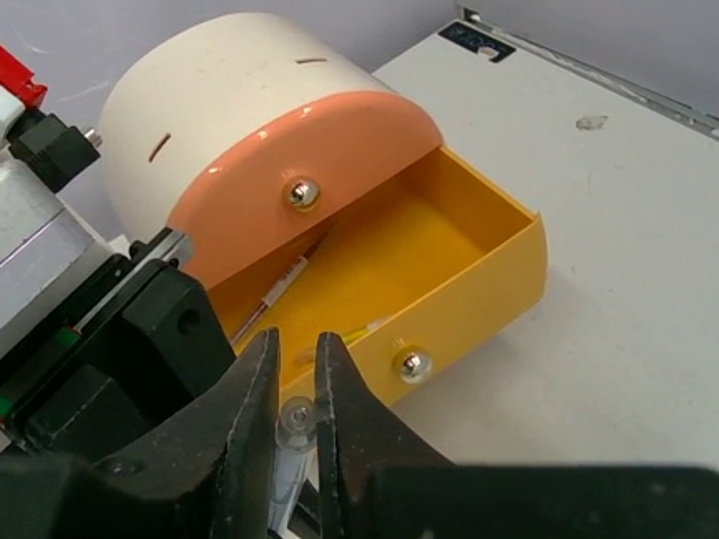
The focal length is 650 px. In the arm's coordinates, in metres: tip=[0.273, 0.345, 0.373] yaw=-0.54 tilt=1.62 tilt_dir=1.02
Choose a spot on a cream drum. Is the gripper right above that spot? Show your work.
Cream drum: at (228, 100)
Going straight down, the gripper lands: below the image
Offset right in the image ≈ -0.082 m
Offset up in the image ≈ 0.263 m
Image right, in the arm's axes = (cos(yaw), sin(yaw)) = (cos(-0.54), sin(-0.54)) = (0.858, -0.514)
Image up, in the arm's axes = (-sin(yaw), cos(yaw)) = (0.514, 0.858)
Move = offset right × image right + offset up × image up = -0.082 × (0.858, -0.514) + 0.263 × (0.514, 0.858) = (0.065, 0.268) m
Goal = tip + move = (0.273, 0.345) + (0.065, 0.268) = (0.338, 0.613) m
Distance to move = √(0.065² + 0.268²) = 0.276 m
Lined up (within 0.02 m)? 0.276 ≥ 0.02, so no
